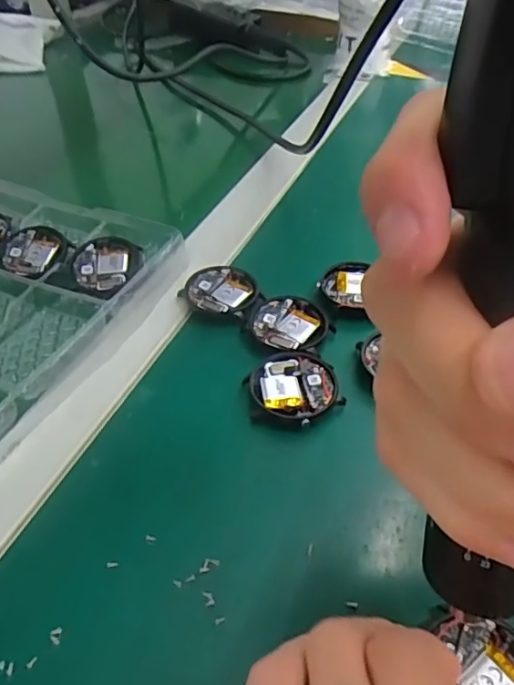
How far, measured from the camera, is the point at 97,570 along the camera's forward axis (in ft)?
0.730

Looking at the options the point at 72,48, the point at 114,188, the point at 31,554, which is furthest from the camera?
the point at 114,188

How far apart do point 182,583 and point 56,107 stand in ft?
2.701

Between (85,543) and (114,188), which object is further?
(114,188)

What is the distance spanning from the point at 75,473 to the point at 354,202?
0.598 meters

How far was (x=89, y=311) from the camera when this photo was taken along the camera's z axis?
0.332m

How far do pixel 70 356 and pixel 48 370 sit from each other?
0.049 feet

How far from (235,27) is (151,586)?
695mm

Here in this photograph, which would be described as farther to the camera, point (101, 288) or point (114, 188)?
point (114, 188)

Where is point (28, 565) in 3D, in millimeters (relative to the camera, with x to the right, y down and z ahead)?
(-93, 91, 223)

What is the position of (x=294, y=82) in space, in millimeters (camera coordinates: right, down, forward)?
(44, -300, 630)

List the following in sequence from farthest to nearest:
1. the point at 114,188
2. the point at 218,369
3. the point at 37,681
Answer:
1. the point at 114,188
2. the point at 218,369
3. the point at 37,681

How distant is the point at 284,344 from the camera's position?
30.6 cm

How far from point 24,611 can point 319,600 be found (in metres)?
0.114

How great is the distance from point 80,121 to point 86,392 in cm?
72.1

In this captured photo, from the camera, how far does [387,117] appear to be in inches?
25.99

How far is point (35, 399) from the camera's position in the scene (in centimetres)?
28.0

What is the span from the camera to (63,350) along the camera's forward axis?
305 mm

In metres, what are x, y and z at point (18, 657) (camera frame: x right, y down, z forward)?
(-0.087, 0.115, 0.200)

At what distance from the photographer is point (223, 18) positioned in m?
0.700

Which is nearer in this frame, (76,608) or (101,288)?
(76,608)

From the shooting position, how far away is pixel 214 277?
1.134 ft

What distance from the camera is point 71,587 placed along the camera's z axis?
8.57 inches
